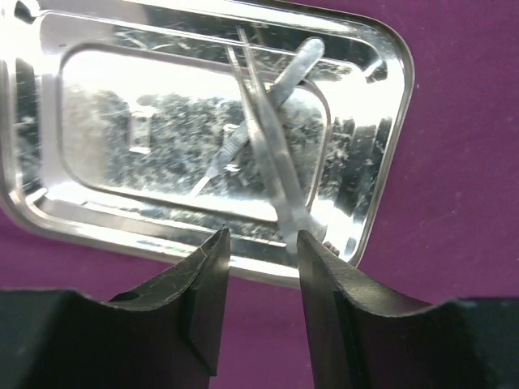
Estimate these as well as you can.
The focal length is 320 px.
Let me know the depth of the small rectangular shiny steel tray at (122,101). (in cm) 19.7
How far must the arm move sideways so the gripper is aligned with the small rectangular shiny steel tray in cm? 8.8 to the left
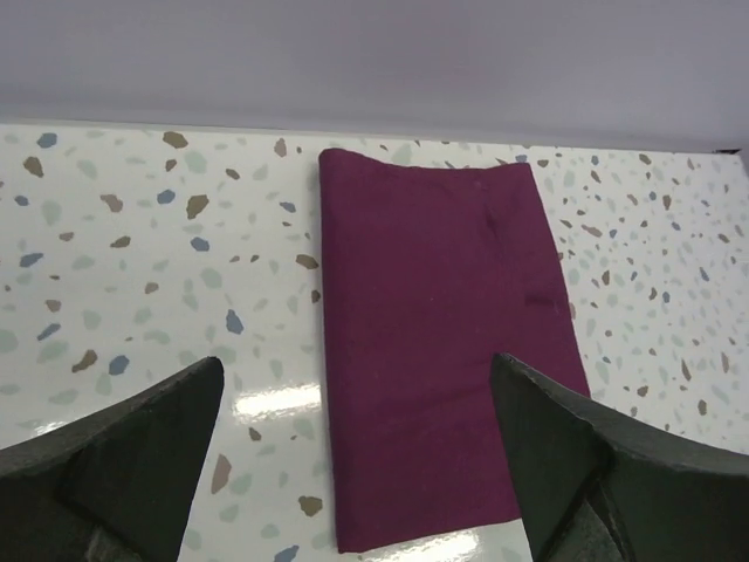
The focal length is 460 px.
Let me know the depth of the cloth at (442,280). (in cm) 44.9
How far must the arm move sideways so the gripper is aligned with the cloth in cm? 6.9 to the right
